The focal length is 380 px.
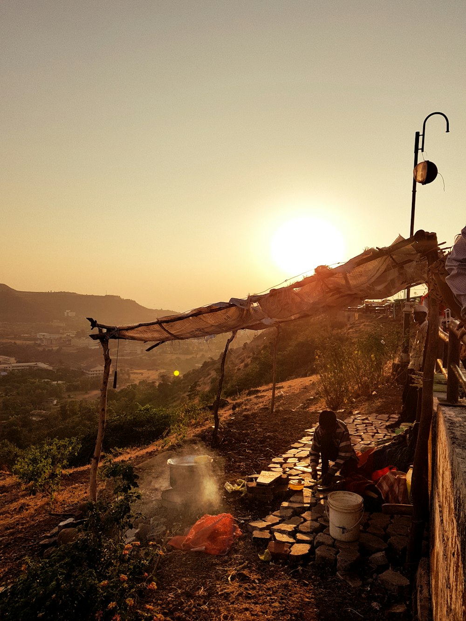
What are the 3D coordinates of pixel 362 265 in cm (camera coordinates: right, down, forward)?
(175, -61, 517)

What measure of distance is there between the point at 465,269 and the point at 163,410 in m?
18.2

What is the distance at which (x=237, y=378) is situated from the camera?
3045 cm

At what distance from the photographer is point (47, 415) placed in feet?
117

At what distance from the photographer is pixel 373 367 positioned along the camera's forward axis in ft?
42.9

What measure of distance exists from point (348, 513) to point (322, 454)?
1.93 meters

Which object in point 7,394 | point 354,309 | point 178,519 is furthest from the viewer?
point 7,394

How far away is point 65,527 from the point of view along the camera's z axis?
632 cm

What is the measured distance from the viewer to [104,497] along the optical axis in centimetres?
733

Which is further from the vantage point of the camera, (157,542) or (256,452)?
(256,452)

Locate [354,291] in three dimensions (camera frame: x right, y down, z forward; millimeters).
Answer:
(1767, -270, 5570)

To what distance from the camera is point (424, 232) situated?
13.4 ft

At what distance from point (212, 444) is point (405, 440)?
504 centimetres

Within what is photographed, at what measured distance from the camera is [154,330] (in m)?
7.02

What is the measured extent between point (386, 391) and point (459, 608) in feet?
38.3

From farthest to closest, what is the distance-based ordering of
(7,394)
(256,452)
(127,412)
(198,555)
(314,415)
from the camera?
(7,394) > (127,412) > (314,415) > (256,452) > (198,555)

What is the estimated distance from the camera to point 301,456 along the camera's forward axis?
318 inches

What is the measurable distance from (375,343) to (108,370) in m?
9.67

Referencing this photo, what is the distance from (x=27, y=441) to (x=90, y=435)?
1294cm

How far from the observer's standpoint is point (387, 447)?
6.32m

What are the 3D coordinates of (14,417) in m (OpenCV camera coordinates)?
(-19.75, 9.70, 34.75)

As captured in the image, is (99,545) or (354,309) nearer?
(99,545)

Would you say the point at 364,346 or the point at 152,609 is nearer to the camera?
the point at 152,609
